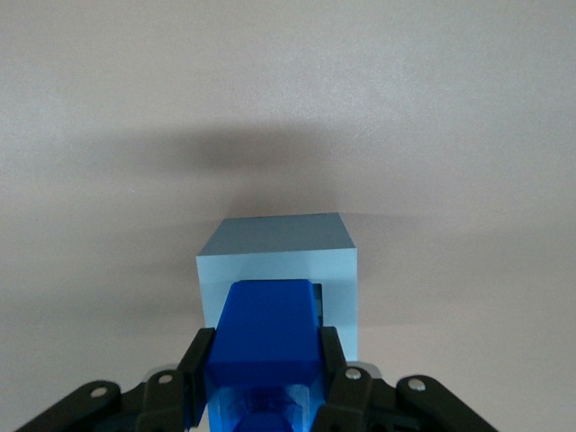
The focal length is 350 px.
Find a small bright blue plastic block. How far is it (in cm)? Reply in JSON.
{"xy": [265, 366], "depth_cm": 12.3}
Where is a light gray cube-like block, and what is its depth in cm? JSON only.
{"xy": [302, 247], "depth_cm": 20.2}
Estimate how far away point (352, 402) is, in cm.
9.1
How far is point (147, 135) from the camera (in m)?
0.258
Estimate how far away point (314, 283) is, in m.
0.201
